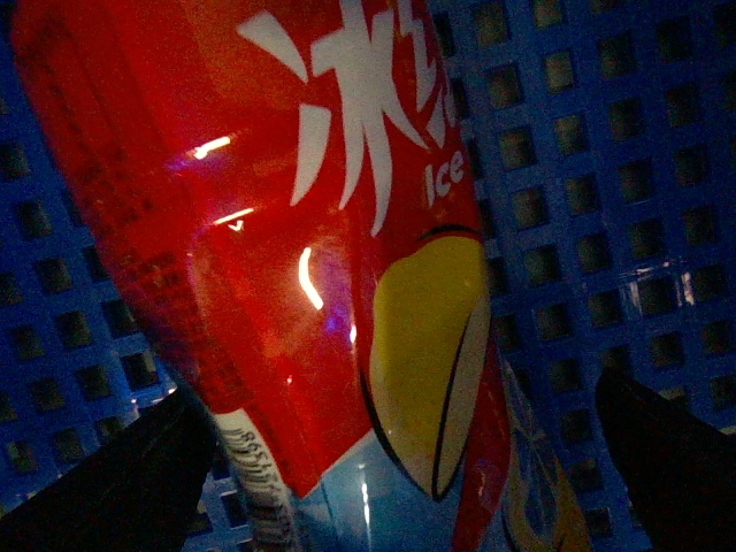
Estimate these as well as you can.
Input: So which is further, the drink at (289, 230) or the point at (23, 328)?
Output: It would be the point at (23, 328).
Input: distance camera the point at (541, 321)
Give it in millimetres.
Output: Roughly 120 mm from the viewpoint.
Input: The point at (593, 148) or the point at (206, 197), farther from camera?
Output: Looks like the point at (593, 148).
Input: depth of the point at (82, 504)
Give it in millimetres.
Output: I'd estimate 61 mm.
